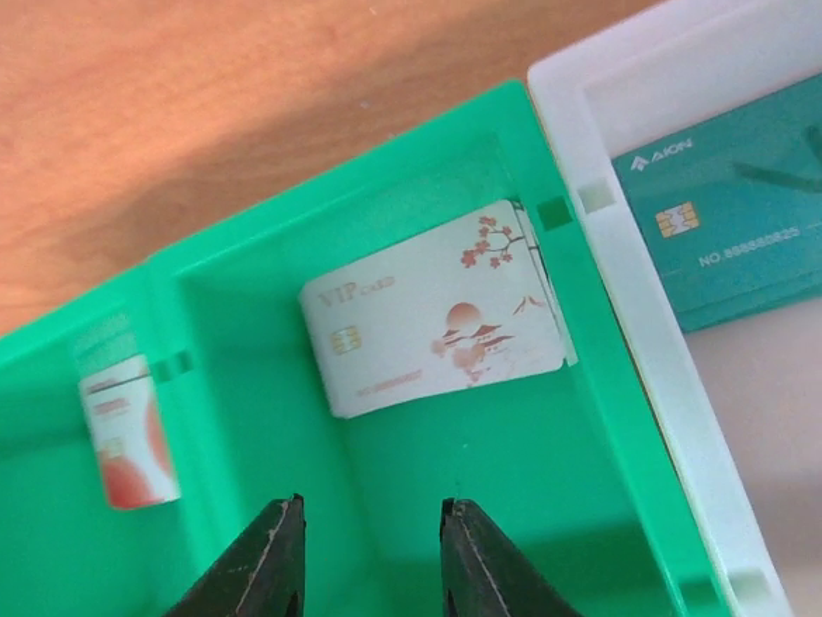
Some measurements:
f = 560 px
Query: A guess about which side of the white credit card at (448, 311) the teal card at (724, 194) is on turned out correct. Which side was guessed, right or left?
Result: right
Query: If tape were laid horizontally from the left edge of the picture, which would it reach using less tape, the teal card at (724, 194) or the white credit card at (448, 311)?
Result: the white credit card
